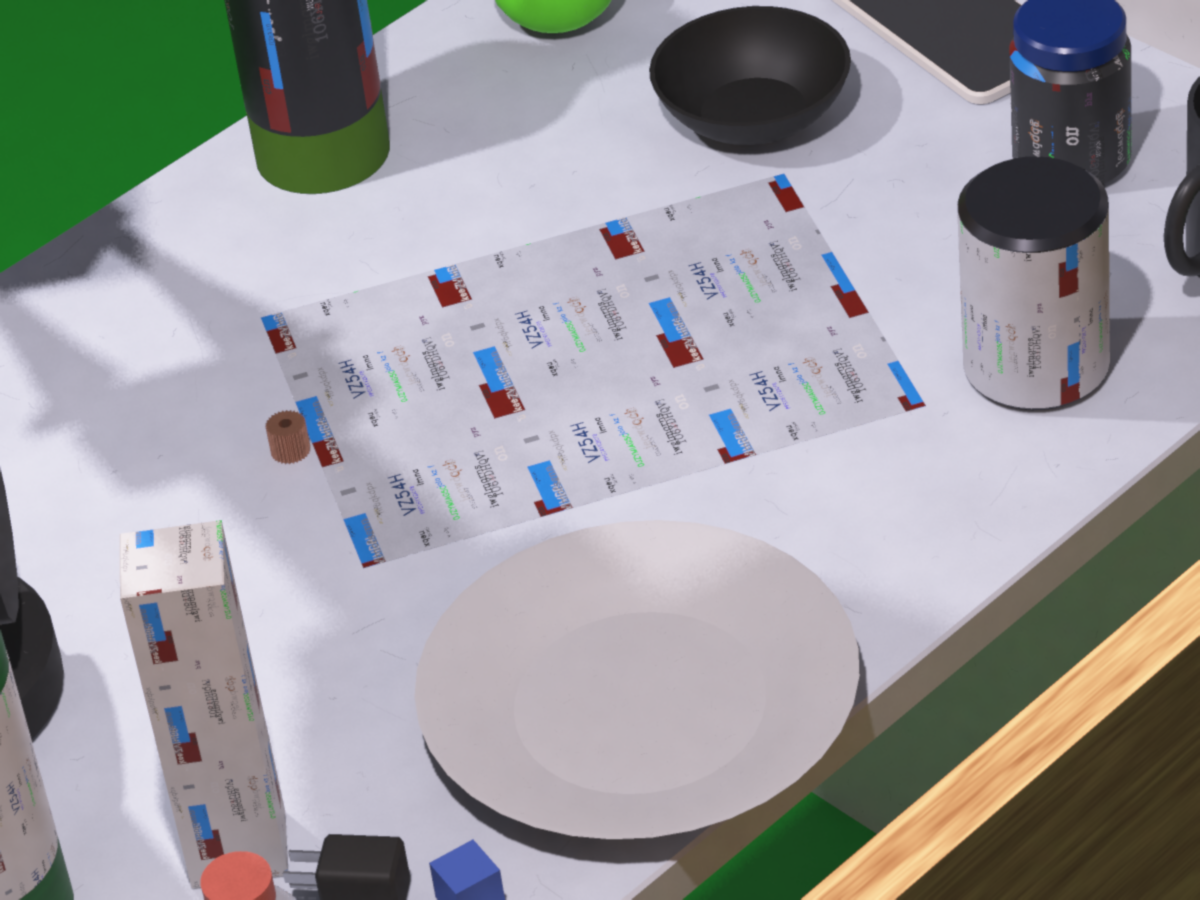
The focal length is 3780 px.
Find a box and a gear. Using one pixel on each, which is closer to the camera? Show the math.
Box: at (202, 694), depth ≈ 163.2 cm
Gear: at (288, 437), depth ≈ 191.2 cm
Comparison: 163.2 < 191.2
Answer: box
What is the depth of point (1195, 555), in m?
2.346
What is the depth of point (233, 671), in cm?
162.5
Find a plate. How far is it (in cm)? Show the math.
Location: (637, 679)
Edges: (418, 716), (856, 643)
Size in pixels = √((856 − 418)² + (716 − 643)²) = 444 px
Actual size ≈ 20.6 cm
Distance = focal length × actual size / size in pixels = 3780 × 20.6 / 444 = 175.4 cm
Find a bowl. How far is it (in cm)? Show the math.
Location: (750, 73)
Edges: (649, 75), (847, 75)
Size in pixels = 847 − 649 = 198 px
Actual size ≈ 10.9 cm
Distance = focal length × actual size / size in pixels = 3780 × 10.9 / 198 = 208.1 cm
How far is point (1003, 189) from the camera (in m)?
1.859
